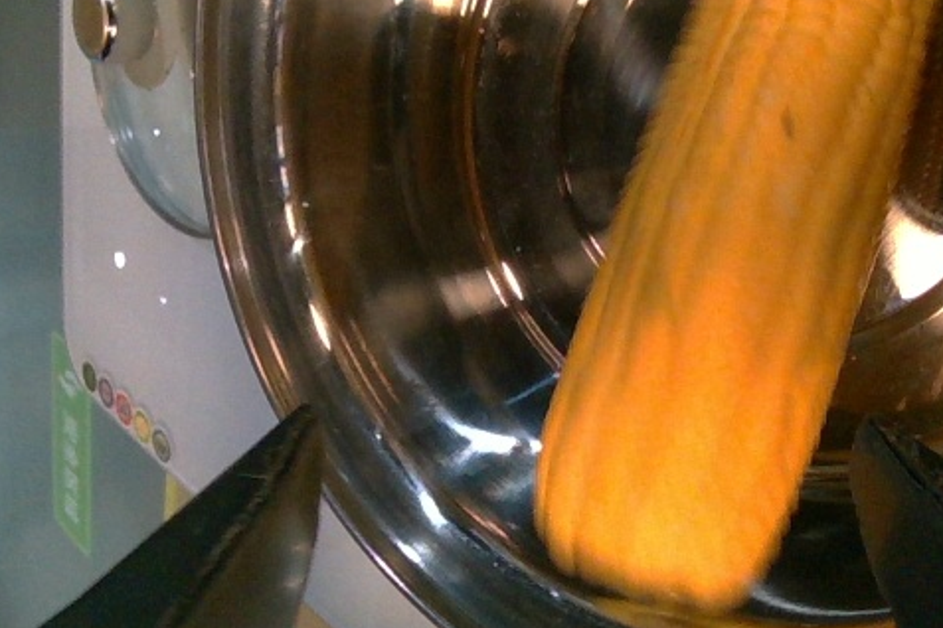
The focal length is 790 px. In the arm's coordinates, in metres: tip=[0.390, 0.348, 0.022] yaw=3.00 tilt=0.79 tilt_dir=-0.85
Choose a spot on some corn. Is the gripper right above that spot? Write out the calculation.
Corn: at (758, 212)
Where the gripper would land: (740, 379)
Error right in the image ~ 0.001 m
Error up in the image ~ 0.030 m
Image right, in the arm's axes = (cos(yaw), sin(yaw)) = (cos(3.00), sin(3.00)) = (-0.990, 0.141)
Image up, in the arm's axes = (-sin(yaw), cos(yaw)) = (-0.141, -0.990)
Move = error right * image right + error up * image up = 0.001 * (-0.990, 0.141) + 0.030 * (-0.141, -0.990) = (-0.005, -0.030) m
New position = tip + move = (0.390, 0.348) + (-0.005, -0.030) = (0.385, 0.318) m
Length of the move = sqrt((-0.005)**2 + (-0.030)**2) = 0.030 m
Lined up (within 0.02 m)? 0.030 >= 0.02, so no
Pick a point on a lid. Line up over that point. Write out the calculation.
Lid: at (147, 14)
Where the gripper would land: (740, 379)
Error right in the image ~ -0.354 m
Error up in the image ~ 0.134 m
Image right, in the arm's axes = (cos(yaw), sin(yaw)) = (cos(3.00), sin(3.00)) = (-0.990, 0.141)
Image up, in the arm's axes = (-sin(yaw), cos(yaw)) = (-0.141, -0.990)
Move = error right * image right + error up * image up = -0.354 * (-0.990, 0.141) + 0.134 * (-0.141, -0.990) = (0.332, -0.183) m
New position = tip + move = (0.390, 0.348) + (0.332, -0.183) = (0.722, 0.165) m
Length of the move = sqrt(0.332**2 + (-0.183)**2) = 0.379 m
Already lined up (within 0.02 m)? 0.379 >= 0.02, so no
